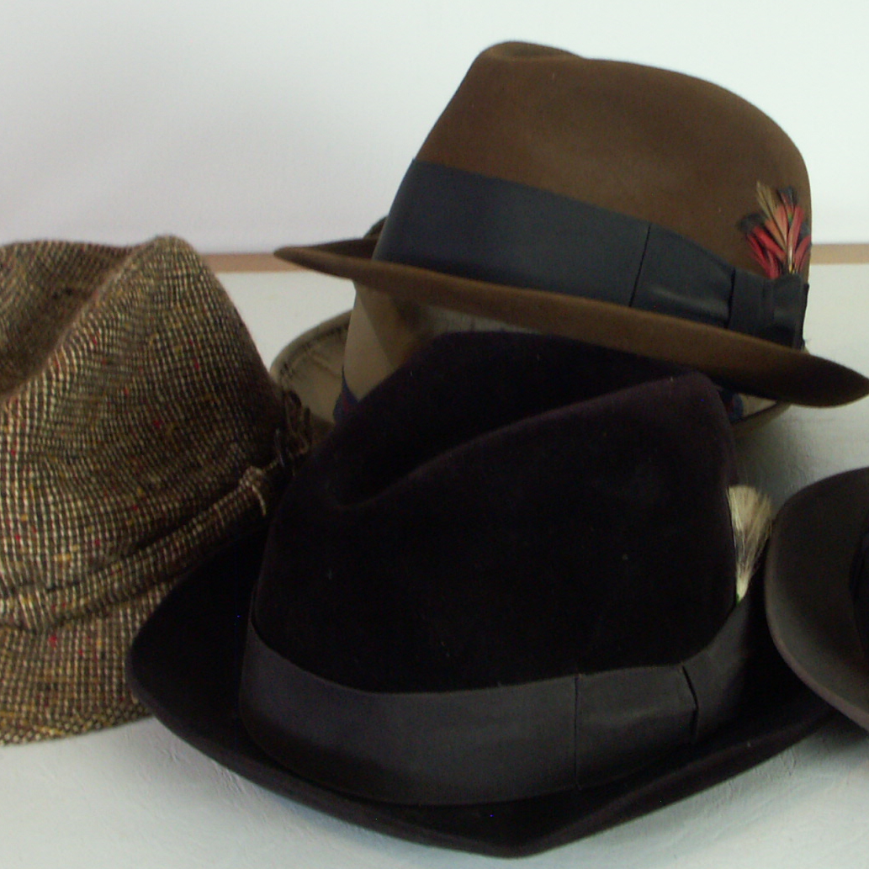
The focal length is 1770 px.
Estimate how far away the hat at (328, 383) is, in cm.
93.6
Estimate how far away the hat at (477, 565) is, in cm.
67.9
